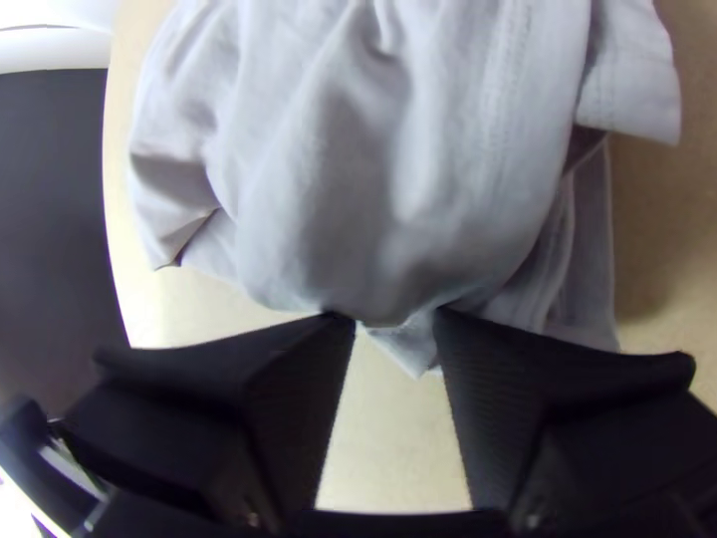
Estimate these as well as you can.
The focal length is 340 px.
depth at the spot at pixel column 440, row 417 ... 154 mm.
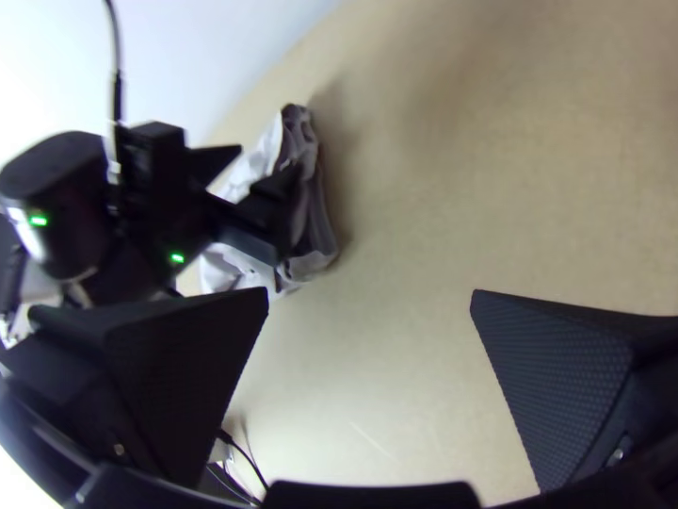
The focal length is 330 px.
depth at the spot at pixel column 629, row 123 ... 127 mm.
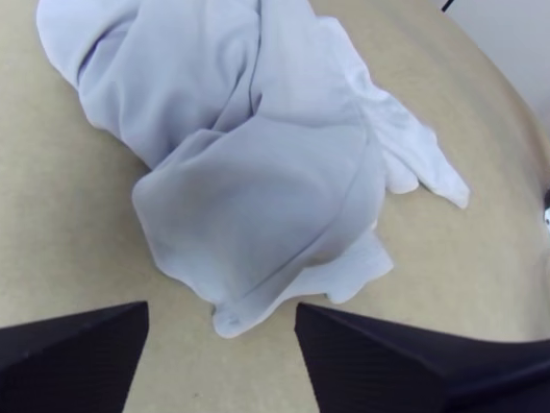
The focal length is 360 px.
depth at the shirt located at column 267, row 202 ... 132 mm.
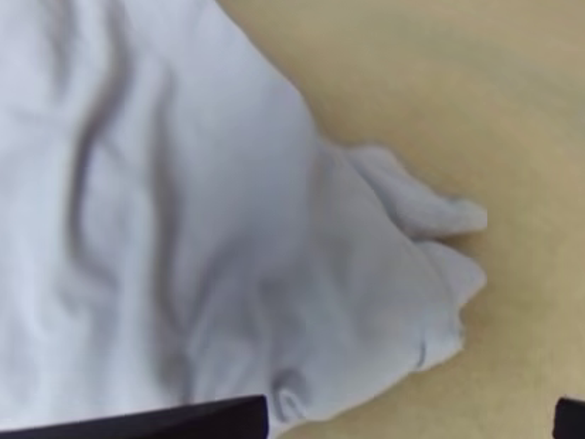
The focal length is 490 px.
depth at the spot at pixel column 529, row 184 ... 266 mm.
